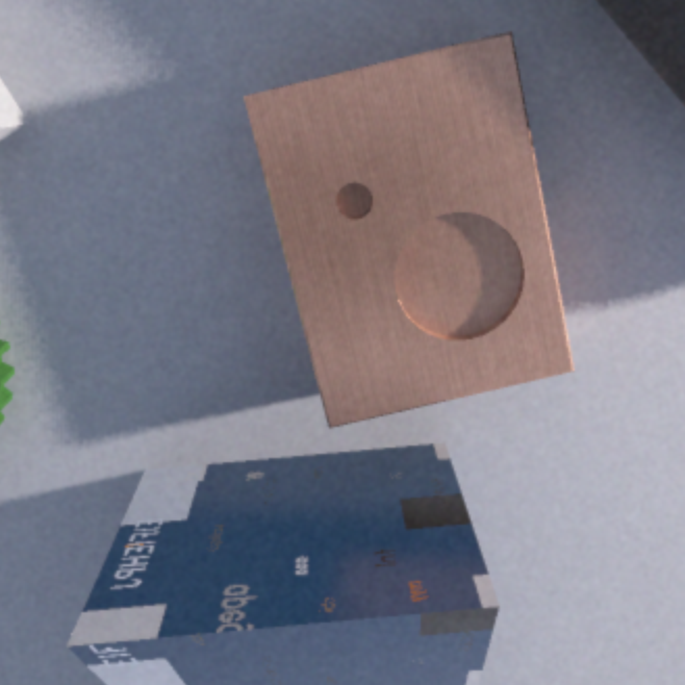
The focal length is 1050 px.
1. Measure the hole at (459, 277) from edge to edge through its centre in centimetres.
About 2.4 cm.
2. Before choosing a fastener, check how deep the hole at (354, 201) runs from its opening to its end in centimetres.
About 0.5 cm.
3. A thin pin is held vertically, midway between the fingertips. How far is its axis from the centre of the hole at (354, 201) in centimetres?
About 1.7 cm.
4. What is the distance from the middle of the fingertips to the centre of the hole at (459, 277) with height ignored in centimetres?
About 2.3 cm.
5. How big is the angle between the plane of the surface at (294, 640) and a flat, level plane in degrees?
About 44°.
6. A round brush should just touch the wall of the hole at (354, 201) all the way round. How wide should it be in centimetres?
About 0.7 cm.
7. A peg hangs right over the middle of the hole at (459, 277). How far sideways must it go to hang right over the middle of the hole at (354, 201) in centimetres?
About 2.3 cm.
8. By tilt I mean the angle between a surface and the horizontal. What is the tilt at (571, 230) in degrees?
About 0°.
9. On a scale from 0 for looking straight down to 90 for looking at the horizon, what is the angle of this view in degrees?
About 14°.
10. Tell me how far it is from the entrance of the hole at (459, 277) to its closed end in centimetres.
About 0.3 cm.
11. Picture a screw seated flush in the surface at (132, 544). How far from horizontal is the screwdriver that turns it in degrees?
About 0°.
